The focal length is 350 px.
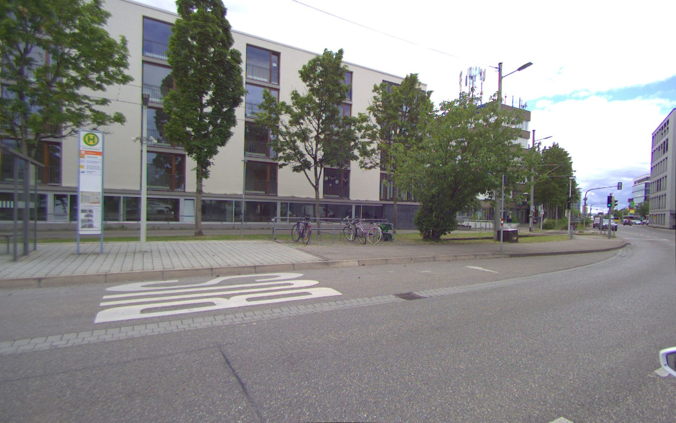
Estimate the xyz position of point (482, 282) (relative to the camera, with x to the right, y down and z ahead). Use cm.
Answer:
(341, 157, 831)

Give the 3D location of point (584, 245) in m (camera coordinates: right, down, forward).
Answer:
(11.92, 1.49, 16.94)

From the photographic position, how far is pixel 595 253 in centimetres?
1481

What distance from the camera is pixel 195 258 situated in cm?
879

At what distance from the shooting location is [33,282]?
247 inches

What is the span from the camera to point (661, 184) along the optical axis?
67.5 metres

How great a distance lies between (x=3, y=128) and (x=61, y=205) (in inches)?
382

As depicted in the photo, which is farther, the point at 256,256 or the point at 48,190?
the point at 48,190

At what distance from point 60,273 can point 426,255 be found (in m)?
9.35

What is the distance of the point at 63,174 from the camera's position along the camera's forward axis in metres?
19.9

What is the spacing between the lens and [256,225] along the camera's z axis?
80.2 ft

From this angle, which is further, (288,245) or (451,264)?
(288,245)

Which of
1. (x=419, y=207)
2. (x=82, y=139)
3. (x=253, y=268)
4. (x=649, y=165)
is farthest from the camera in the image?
(x=649, y=165)

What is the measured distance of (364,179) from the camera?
30.6m

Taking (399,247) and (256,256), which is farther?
(399,247)

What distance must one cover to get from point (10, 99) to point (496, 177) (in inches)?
782

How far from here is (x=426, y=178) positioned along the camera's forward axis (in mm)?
13947

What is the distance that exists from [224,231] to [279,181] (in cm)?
761

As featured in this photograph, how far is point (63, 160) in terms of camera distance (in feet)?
65.2

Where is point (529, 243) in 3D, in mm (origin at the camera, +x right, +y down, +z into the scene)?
(9219, 1363, 16916)

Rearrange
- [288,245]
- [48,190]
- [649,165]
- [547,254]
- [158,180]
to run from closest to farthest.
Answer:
1. [288,245]
2. [547,254]
3. [48,190]
4. [158,180]
5. [649,165]

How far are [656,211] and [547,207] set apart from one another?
92.8 ft

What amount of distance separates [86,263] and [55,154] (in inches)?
774
